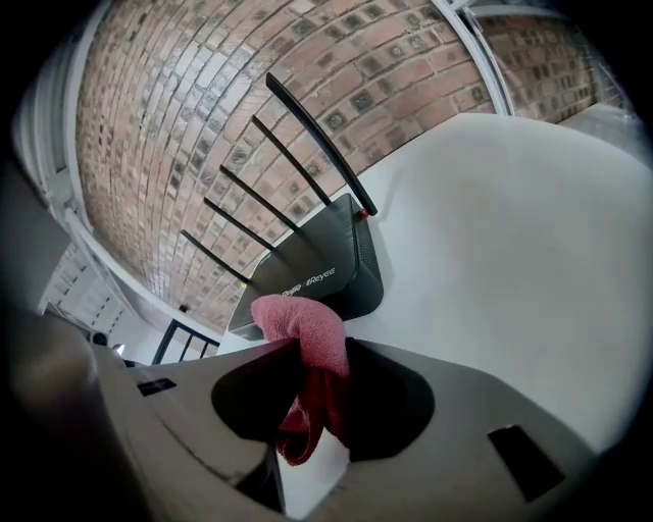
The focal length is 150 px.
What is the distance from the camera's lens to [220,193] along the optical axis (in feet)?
1.464

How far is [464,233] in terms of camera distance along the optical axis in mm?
105

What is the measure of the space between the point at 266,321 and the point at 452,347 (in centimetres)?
13.0

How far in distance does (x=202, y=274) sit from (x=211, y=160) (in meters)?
0.698

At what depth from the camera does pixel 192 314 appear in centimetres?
135.7

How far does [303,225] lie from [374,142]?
0.310 meters

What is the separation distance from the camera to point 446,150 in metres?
0.188

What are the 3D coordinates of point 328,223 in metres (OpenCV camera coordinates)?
(0.002, -0.043, 0.174)

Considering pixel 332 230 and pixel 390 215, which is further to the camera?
pixel 390 215

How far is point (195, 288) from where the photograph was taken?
91.6cm

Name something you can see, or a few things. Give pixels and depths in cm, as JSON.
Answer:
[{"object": "cloth", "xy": [307, 321], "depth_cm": 9.6}]

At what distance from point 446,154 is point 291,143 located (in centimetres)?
35.8

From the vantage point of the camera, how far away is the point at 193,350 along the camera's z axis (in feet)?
3.828

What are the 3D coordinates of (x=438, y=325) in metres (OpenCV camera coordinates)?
(0.075, 0.043, 0.085)

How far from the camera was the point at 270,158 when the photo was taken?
0.372 metres

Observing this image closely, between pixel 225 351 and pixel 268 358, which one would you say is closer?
pixel 268 358

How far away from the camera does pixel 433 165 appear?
189 millimetres

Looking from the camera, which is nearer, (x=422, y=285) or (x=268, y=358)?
(x=268, y=358)
